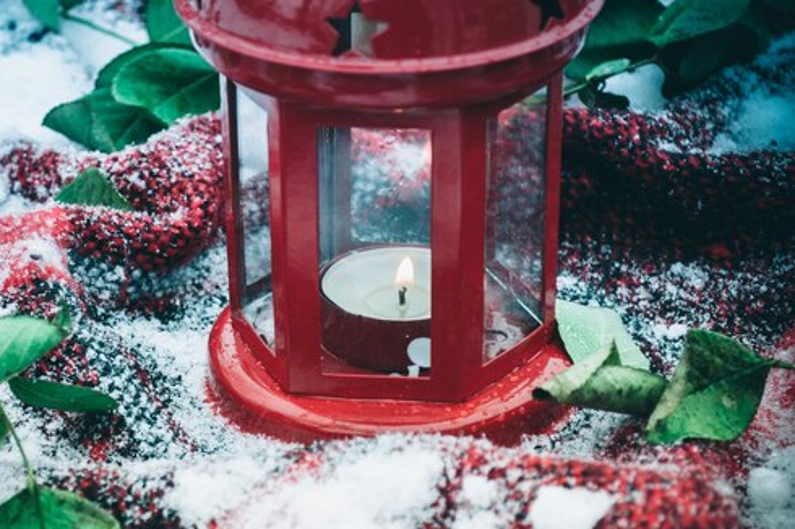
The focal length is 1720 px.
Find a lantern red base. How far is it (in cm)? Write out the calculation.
Location: (375, 414)
Edge pixels: (213, 391), (567, 414)
Size in the image = √((567 - 213)² + (414 - 391)²) = 355 px
Actual size ≈ 11.3 cm
Distance from the camera = focal length · actual size / size in the image = 1720 · 11.3 / 355 = 54.7 cm
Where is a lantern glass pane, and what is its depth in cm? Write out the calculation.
Location: (515, 226)
Edge pixels: (508, 349), (521, 103)
Size in the image = √((521 - 508)² + (349 - 103)²) = 246 px
Actual size ≈ 8.2 cm
Distance from the camera = focal length · actual size / size in the image = 1720 · 8.2 / 246 = 57.3 cm
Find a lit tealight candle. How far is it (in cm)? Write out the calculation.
Location: (377, 304)
Edge pixels: (349, 362), (404, 245)
Size in the image = √((404 - 349)² + (362 - 245)²) = 129 px
Actual size ≈ 4.3 cm
Distance from the camera = focal length · actual size / size in the image = 1720 · 4.3 / 129 = 57.3 cm
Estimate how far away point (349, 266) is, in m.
0.593
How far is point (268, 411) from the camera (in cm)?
55.2
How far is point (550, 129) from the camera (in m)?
0.540
